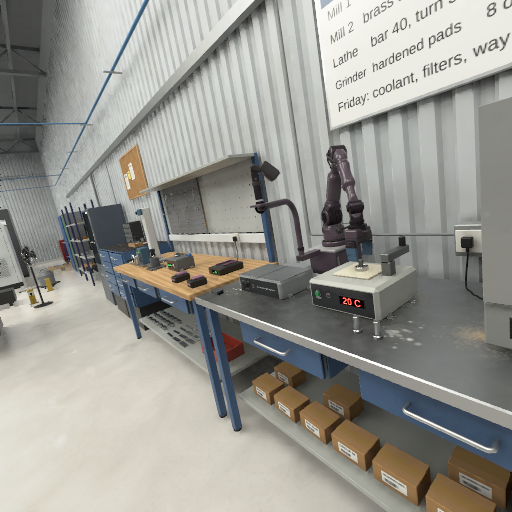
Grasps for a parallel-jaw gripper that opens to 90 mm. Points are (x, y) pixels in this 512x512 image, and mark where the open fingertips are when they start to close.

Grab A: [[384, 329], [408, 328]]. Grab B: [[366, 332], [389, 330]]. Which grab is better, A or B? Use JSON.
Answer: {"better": "B", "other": "misses"}

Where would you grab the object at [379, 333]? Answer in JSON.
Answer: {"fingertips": [[368, 331], [386, 331]]}

